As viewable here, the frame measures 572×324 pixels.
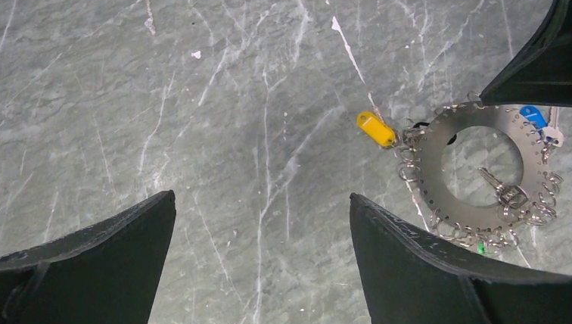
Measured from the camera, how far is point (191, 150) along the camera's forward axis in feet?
1.205

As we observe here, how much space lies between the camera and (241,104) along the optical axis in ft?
1.256

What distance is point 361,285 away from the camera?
330 millimetres

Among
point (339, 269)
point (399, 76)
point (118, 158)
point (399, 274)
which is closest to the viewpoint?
point (399, 274)

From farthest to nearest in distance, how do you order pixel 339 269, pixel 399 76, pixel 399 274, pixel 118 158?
1. pixel 399 76
2. pixel 118 158
3. pixel 339 269
4. pixel 399 274

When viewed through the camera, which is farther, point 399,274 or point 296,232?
point 296,232

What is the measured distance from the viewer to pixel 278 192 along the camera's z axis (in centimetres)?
35.5

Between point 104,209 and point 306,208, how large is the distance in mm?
220

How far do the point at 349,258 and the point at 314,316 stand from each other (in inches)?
2.62

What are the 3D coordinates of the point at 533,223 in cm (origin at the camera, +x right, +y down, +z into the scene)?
(25.8, 6.4, 34.6)

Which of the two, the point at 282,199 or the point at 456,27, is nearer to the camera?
the point at 282,199

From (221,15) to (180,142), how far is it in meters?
0.177

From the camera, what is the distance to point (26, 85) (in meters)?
0.390

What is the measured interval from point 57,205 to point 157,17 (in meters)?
0.260

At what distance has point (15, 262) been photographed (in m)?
0.071

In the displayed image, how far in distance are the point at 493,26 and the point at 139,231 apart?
473 millimetres

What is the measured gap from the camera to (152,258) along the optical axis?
12.0 cm

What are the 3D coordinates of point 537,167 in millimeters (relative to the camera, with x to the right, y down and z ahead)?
(274, 6, 362)

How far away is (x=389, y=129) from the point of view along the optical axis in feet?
1.206

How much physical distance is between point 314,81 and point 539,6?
1.001ft

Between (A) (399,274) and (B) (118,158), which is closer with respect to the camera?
(A) (399,274)

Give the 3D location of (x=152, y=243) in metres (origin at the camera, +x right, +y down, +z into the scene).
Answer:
(-0.050, 0.030, 0.120)

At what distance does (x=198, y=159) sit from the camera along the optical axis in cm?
36.5
